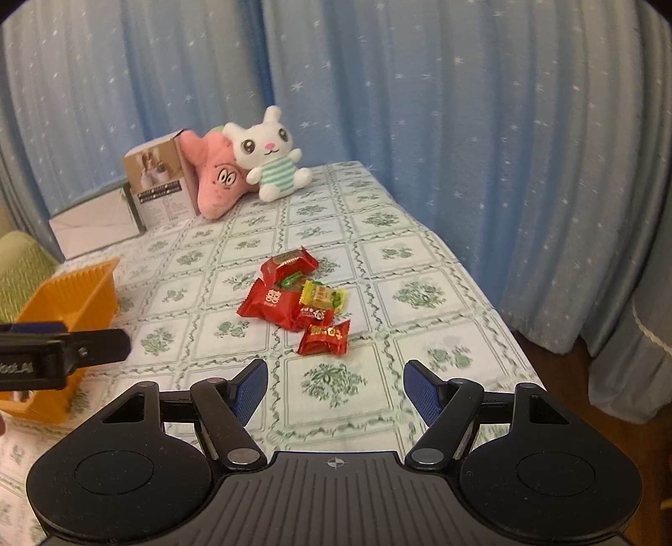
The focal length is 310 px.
50 centimeters: is the small red candy near [324, 339] farther than that from the camera?
No.

depth check: the spot at [497, 401] beyond the spot at [432, 134]?
No.

Between the spot at [129, 153] and the spot at [535, 308], which is further from where the shot was taken?
the spot at [535, 308]

what's the real distance the small red candy near [324, 339] to the spot at [129, 153]
59.8 centimeters

I need to know: is the spot at [476, 246] over 140 centimeters from the camera?
No.

Are the camera and the spot at [218, 104] separated by more than 50 centimeters?
Yes.

